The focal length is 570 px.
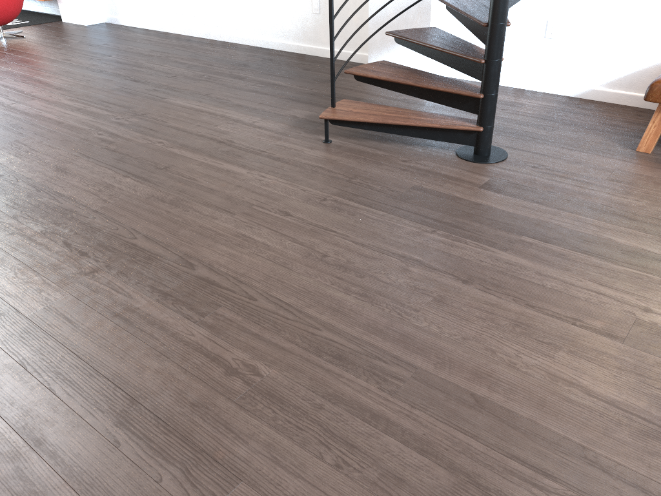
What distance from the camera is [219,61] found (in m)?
5.67

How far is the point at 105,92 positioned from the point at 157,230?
8.71ft

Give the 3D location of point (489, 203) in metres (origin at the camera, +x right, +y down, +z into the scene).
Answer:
(0.80, -0.22, 2.87)

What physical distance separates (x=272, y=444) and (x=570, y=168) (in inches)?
95.2

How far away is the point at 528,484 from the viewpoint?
4.87ft

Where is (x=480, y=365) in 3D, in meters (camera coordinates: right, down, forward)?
(0.49, 0.38, 1.87)

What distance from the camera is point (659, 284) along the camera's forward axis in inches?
87.9

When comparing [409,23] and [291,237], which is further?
[409,23]

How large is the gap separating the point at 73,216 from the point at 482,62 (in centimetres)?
229

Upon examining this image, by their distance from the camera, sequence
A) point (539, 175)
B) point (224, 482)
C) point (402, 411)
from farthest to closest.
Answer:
point (539, 175) → point (402, 411) → point (224, 482)

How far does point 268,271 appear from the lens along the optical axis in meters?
2.38

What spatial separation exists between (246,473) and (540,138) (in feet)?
9.55

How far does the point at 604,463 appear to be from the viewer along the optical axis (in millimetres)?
1533

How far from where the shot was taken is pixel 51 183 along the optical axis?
3.21 meters

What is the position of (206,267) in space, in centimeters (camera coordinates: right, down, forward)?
(-52, 8, 242)

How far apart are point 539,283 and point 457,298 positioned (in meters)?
0.35

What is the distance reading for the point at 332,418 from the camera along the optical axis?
1.69 m

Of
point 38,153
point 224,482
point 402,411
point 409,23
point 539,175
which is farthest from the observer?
point 409,23

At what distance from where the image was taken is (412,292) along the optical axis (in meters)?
2.23

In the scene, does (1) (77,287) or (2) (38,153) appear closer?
(1) (77,287)

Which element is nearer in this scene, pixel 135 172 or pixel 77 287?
pixel 77 287

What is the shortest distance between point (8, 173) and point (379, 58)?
3.07m

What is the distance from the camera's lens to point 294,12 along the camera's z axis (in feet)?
18.8
